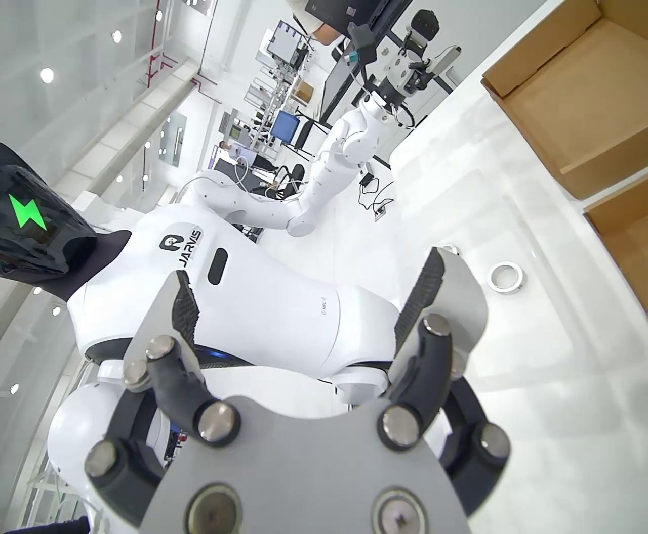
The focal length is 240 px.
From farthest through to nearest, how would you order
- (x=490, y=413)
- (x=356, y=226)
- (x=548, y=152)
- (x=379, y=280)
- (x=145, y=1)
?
1. (x=145, y=1)
2. (x=356, y=226)
3. (x=379, y=280)
4. (x=548, y=152)
5. (x=490, y=413)

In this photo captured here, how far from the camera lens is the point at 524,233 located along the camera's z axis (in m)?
0.357

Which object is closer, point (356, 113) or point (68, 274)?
point (68, 274)

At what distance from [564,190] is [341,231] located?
6.648 ft

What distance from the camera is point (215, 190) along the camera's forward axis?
1.788 ft

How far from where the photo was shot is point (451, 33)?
26.84 inches

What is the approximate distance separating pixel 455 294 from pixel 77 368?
6305mm

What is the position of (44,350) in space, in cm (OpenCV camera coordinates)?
(-470.8, 161.1, 407.2)

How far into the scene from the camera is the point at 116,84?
4434 millimetres

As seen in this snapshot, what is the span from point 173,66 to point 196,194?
696.9cm

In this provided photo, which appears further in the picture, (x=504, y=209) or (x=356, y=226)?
(x=356, y=226)

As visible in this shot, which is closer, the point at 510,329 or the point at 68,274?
the point at 510,329

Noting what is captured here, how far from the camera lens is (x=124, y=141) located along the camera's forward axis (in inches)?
177.41

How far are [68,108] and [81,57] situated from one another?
86.3 centimetres

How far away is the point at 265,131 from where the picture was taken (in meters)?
4.570

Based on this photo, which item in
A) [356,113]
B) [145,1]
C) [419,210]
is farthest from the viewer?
[145,1]

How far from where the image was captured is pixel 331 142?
0.535 m

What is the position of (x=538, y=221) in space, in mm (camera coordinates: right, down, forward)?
(348, -59, 344)

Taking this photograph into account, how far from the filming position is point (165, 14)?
14.863ft

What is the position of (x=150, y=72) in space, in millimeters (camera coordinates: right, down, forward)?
(-3510, -4152, 5092)

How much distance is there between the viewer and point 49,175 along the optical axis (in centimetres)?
383.0

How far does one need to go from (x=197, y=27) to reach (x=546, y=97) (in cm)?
678.5

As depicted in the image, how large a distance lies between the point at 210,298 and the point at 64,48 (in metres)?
5.632
